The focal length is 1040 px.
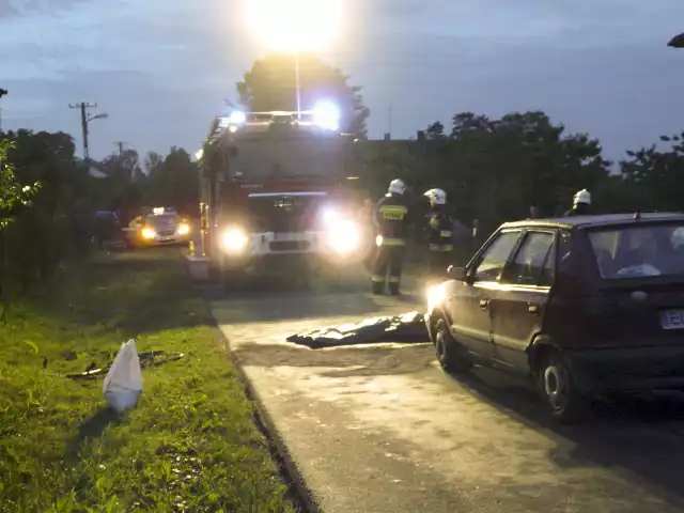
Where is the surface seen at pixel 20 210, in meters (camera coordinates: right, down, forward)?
(-5.12, -0.74, 16.55)

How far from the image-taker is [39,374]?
988 centimetres

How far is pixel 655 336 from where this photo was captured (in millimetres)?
6898

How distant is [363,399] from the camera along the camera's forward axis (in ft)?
28.0

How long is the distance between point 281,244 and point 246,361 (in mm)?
7402

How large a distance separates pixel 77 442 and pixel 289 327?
614 cm

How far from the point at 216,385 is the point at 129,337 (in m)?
4.21

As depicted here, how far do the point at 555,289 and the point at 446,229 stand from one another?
9185 mm

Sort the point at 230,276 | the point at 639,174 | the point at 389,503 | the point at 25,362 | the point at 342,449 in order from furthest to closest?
1. the point at 639,174
2. the point at 230,276
3. the point at 25,362
4. the point at 342,449
5. the point at 389,503

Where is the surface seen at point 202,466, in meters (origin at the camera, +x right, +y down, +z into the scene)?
(-0.86, 1.29, 6.36)

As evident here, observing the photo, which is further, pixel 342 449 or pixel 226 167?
pixel 226 167

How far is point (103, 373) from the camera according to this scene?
10.2 m

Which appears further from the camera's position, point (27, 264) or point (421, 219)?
point (421, 219)

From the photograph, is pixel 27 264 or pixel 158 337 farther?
pixel 27 264

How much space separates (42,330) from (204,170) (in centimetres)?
762

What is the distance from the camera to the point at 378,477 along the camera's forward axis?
610 cm

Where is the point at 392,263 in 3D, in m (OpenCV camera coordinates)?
(0.82, 0.11, 16.66)

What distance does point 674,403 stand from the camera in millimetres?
7863

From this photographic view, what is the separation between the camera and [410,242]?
32.1 m

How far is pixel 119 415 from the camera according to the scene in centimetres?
794

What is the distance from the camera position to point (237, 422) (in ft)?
24.9

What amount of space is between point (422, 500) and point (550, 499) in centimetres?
68

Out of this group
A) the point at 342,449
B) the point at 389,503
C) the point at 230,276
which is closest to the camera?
the point at 389,503
